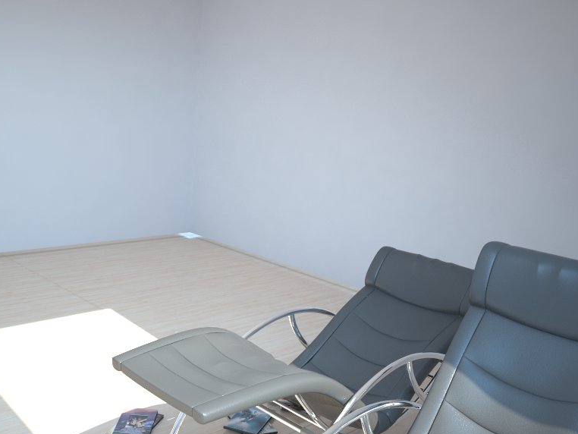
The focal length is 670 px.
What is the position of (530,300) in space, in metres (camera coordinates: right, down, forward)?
(0.98, 0.34, 2.75)

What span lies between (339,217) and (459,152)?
56.4 inches

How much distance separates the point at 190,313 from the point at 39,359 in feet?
4.60

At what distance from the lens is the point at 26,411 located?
3633 mm

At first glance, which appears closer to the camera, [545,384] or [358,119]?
[545,384]

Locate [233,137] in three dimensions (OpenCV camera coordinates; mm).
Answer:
(-631, -895, 7585)

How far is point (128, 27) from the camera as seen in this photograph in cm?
716

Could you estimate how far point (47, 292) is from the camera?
565cm

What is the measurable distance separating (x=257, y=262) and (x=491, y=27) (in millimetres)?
3362

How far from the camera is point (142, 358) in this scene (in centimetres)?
277

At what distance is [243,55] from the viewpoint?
7377 millimetres

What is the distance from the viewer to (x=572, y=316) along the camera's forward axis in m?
2.64

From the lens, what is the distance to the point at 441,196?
577 centimetres

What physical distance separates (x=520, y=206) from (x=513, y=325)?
2680 mm

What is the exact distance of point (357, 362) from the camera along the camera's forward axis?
357 cm

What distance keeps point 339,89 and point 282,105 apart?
78 cm

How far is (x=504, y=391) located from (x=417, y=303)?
1.15 m

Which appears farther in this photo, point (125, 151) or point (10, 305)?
point (125, 151)

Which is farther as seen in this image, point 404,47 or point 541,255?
point 404,47

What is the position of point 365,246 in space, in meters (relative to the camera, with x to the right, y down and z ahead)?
(0.73, 0.28, 6.37)

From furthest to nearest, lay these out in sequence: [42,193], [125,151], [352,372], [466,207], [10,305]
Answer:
[125,151] > [42,193] > [466,207] > [10,305] > [352,372]

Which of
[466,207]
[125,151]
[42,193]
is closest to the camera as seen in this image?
[466,207]

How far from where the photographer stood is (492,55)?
5356mm
